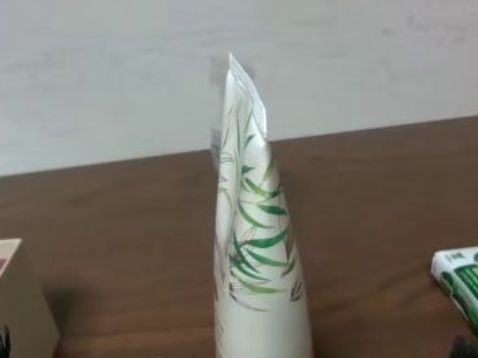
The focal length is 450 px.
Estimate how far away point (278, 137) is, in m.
0.604
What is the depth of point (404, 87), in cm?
58.3
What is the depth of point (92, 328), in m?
0.343
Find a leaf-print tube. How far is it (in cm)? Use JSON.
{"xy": [261, 264], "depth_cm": 16.6}
